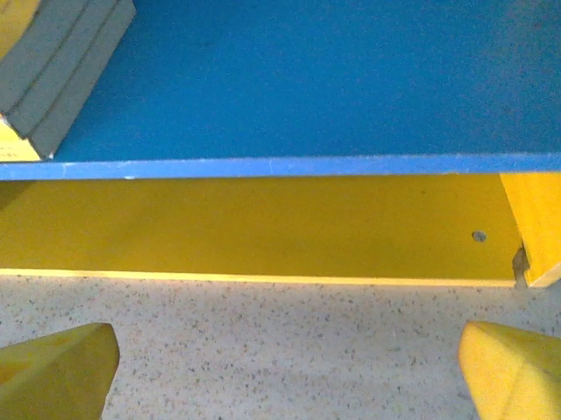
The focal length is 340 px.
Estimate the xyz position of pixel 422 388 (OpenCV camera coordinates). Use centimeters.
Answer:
(9.0, 11.3, 21.9)

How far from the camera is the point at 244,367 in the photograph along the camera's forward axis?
0.238m

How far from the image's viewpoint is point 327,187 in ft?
0.984

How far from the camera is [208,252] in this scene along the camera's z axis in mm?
278

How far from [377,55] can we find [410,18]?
4.0cm

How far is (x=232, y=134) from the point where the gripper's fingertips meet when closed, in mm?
103

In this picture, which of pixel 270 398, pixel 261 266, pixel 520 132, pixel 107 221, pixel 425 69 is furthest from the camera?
pixel 107 221

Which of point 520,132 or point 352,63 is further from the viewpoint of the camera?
point 352,63

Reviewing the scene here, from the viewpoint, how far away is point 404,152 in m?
0.146

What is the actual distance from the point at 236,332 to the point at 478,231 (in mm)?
200

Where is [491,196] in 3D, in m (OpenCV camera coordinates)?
(0.171, -0.014, 0.278)

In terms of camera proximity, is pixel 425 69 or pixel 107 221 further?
pixel 107 221

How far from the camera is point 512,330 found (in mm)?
82

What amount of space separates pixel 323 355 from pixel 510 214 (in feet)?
0.598

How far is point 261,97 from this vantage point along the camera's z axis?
6.85 inches

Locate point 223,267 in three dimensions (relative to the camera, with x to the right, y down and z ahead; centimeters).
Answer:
(-4.5, 4.2, 27.0)

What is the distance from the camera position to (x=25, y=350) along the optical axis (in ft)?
0.243

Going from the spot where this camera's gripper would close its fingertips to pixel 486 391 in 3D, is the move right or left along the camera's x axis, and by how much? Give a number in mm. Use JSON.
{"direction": "right", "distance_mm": 48}

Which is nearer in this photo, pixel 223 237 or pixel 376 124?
pixel 376 124

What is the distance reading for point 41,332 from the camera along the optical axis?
0.267 metres

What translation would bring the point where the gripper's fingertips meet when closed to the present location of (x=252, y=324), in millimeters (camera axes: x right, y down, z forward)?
(-23, 47, 161)

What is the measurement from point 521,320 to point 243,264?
0.662ft

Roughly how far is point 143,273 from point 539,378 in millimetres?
267

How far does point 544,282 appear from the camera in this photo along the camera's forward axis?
24.1 centimetres

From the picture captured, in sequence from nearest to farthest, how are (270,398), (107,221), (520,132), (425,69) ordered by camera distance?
(520,132), (425,69), (270,398), (107,221)

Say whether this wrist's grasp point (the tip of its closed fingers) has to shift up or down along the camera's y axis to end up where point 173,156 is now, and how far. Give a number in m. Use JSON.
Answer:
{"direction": "up", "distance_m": 0.061}

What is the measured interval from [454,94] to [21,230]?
14.18 inches
